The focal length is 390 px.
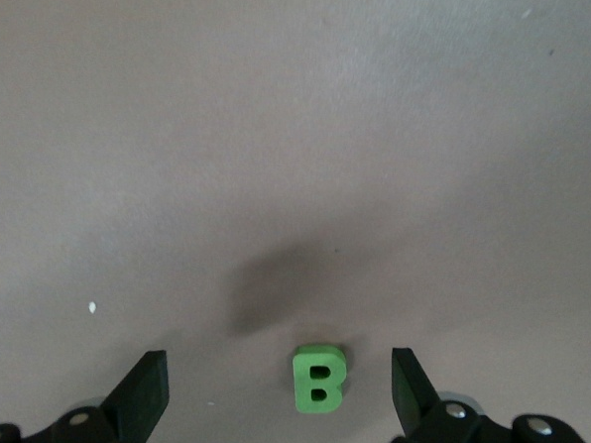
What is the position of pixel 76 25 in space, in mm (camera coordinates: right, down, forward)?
(-92, -83, 162)

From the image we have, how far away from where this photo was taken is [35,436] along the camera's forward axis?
0.351 feet

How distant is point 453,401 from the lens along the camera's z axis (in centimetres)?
10.6

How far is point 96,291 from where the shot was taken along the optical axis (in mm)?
185

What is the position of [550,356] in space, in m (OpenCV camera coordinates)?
(0.122, 0.064, 0.179)

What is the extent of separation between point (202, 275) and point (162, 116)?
7.3cm

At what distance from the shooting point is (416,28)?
0.507 feet

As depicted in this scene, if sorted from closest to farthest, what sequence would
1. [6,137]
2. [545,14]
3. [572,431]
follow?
[572,431] → [545,14] → [6,137]

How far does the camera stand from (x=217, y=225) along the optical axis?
0.574ft

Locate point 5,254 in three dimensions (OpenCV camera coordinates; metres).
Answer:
(-0.137, 0.015, 0.183)

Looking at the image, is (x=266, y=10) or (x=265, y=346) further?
(x=265, y=346)

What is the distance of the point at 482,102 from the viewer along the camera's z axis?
15.8 cm

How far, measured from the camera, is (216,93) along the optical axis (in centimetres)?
16.4

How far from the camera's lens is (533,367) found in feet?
0.593

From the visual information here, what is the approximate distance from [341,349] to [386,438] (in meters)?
0.054

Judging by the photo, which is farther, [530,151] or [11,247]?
[11,247]

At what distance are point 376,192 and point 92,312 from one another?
0.146m

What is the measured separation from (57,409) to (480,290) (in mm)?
219

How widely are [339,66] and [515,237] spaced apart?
0.354 feet

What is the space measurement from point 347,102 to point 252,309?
0.339 feet

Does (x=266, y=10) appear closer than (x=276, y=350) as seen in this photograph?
Yes

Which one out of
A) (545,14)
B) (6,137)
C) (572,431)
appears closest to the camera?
(572,431)

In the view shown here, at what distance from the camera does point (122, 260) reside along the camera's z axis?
181 millimetres
